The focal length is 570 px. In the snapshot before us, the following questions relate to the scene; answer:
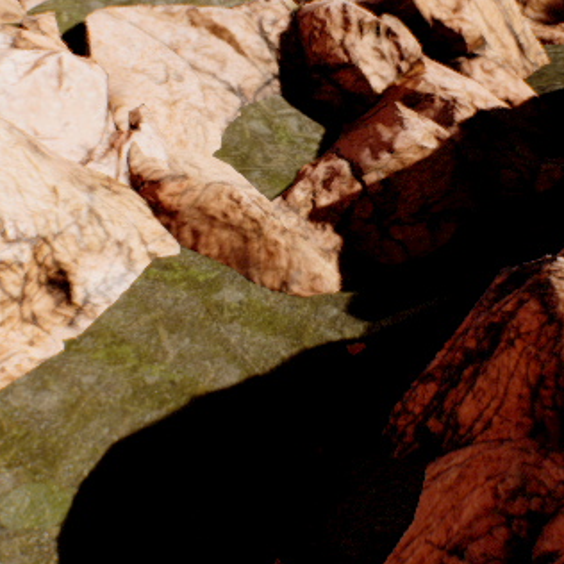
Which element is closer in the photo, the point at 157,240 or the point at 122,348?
the point at 122,348

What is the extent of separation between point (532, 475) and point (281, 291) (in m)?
10.7

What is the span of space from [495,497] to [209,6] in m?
25.7

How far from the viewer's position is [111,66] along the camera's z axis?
21.1m

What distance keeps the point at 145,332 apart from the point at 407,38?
57.7 feet

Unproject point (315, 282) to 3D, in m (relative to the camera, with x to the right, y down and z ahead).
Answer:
(1.07, -0.10, 17.86)

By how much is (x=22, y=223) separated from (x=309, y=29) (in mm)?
16635

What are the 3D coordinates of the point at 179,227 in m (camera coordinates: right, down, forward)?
(-3.28, -1.91, 18.87)

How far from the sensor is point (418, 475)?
34.2ft

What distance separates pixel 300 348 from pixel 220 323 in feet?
7.89

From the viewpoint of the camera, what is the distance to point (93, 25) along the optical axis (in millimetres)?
21708

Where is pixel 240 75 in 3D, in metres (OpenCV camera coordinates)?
(-1.88, -9.37, 24.70)

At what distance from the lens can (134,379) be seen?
51.3 ft

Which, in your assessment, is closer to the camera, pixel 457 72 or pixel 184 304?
pixel 184 304

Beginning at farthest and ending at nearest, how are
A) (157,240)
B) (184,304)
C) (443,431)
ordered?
(157,240) > (184,304) > (443,431)

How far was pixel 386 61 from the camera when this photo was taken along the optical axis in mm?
24234

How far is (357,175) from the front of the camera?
20498mm

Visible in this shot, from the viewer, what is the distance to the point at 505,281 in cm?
1138

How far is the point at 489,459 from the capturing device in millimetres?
8652

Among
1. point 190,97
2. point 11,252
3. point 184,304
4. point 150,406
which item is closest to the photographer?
point 11,252

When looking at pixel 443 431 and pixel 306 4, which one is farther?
pixel 306 4

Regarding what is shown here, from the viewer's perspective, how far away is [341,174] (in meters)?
20.8

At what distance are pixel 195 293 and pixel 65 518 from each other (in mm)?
6469
